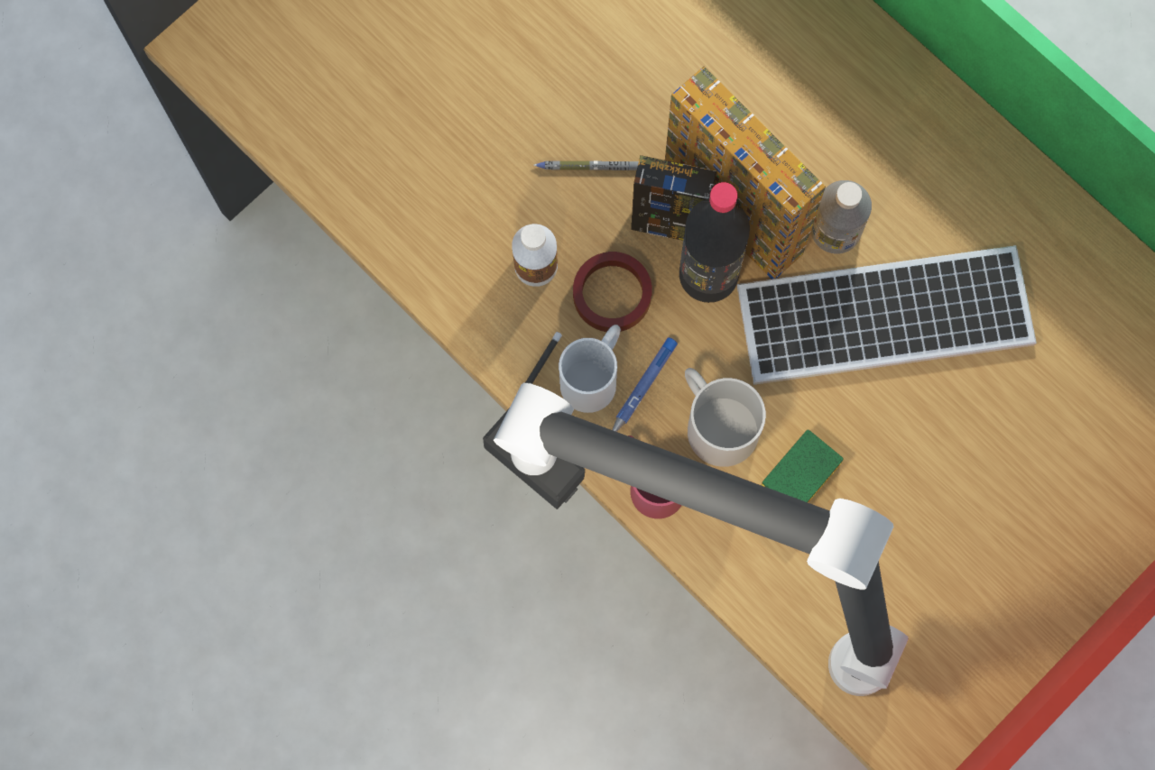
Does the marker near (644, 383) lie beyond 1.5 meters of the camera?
Yes.
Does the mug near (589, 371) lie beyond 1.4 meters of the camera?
Yes.
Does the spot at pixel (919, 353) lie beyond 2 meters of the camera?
Yes.
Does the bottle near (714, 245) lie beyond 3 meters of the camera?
No.
